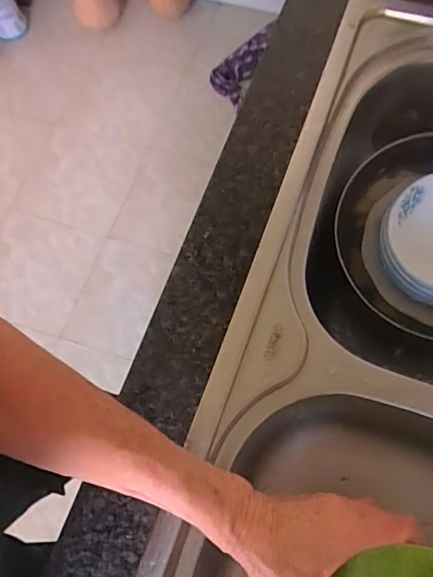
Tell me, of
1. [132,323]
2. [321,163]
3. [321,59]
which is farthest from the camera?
[132,323]

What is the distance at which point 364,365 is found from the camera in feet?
1.37

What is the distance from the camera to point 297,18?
1.920 feet

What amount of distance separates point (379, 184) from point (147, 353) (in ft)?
1.14

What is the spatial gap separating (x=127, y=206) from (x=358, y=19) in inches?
36.76

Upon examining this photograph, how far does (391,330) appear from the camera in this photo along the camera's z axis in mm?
553

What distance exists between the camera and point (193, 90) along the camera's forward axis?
144.6 centimetres

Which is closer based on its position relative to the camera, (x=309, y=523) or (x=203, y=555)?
(x=309, y=523)

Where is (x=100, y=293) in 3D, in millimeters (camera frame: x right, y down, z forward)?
(-294, 20, 1327)

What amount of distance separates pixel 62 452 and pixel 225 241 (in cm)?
24.6

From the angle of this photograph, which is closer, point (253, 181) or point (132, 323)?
point (253, 181)

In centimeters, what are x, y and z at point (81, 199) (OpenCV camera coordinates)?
(-36.7, -23.9, 146.5)

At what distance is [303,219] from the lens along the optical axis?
1.554 ft

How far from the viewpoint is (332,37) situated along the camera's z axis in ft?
1.82

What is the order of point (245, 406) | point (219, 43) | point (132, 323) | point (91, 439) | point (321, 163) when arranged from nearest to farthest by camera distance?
point (91, 439) → point (245, 406) → point (321, 163) → point (132, 323) → point (219, 43)

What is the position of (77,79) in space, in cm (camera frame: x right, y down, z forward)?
(-39.9, -60.9, 159.6)

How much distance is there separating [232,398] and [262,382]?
3.0cm

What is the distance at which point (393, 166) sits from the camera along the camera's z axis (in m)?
0.57

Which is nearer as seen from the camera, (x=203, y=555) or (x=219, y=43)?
(x=203, y=555)

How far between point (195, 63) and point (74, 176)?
46.4 cm

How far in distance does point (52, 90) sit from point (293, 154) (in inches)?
51.17

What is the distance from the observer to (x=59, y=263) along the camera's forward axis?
4.466 ft

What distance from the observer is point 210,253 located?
0.47 m
